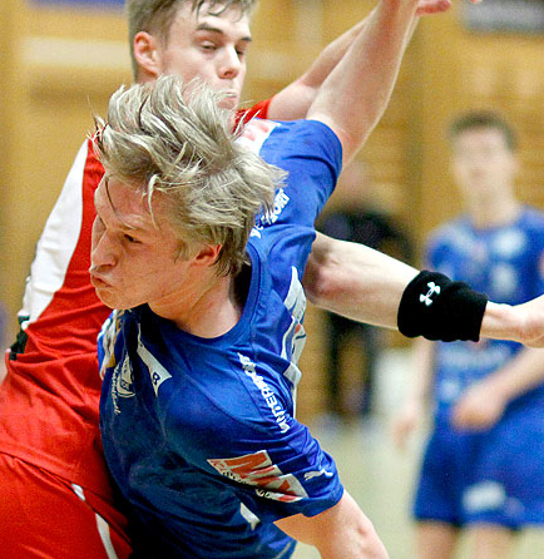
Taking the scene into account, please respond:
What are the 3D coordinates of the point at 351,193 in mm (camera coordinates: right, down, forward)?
(640, -690, 21804)

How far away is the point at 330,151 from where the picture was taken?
506cm

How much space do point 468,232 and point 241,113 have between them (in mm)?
5249

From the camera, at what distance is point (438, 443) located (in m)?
9.49

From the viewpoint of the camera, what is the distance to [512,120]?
26411 millimetres

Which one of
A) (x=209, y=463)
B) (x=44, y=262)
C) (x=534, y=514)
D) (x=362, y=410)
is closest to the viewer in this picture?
(x=209, y=463)

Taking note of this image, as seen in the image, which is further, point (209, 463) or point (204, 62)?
point (204, 62)

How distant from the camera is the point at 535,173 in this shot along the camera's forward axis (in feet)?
88.3

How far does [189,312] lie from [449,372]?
5.30 meters

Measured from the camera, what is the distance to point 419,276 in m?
4.88

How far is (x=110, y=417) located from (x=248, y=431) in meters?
0.45

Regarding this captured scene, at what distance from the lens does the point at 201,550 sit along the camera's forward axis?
4943 mm

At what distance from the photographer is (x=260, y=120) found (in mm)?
5169

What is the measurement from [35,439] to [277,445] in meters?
0.69

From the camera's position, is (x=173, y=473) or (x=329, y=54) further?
(x=329, y=54)

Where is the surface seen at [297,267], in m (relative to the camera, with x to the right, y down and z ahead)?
(0.05, -0.02, 4.75)

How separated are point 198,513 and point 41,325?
23.1 inches

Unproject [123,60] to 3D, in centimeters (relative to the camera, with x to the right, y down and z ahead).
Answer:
(-123, -181, 2250)

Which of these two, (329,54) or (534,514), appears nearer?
(329,54)

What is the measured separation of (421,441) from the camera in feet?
69.8

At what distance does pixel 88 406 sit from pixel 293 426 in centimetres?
66

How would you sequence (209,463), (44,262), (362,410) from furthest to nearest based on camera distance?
(362,410), (44,262), (209,463)

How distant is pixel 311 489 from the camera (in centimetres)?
445
